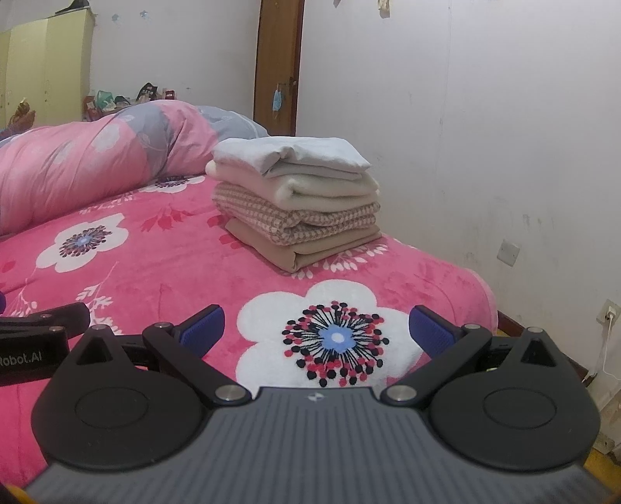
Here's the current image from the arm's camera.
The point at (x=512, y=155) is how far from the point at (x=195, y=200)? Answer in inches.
That's roughly 43.2 in.
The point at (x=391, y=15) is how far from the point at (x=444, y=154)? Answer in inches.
That's roughly 31.1 in.
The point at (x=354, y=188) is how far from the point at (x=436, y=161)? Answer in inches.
That's roughly 35.8 in.
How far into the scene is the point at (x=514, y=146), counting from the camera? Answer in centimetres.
Estimated at 86.5 cm.
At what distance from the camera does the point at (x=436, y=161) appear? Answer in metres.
1.195 m from the camera.
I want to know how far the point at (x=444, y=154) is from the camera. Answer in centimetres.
Close to 114.8 cm.
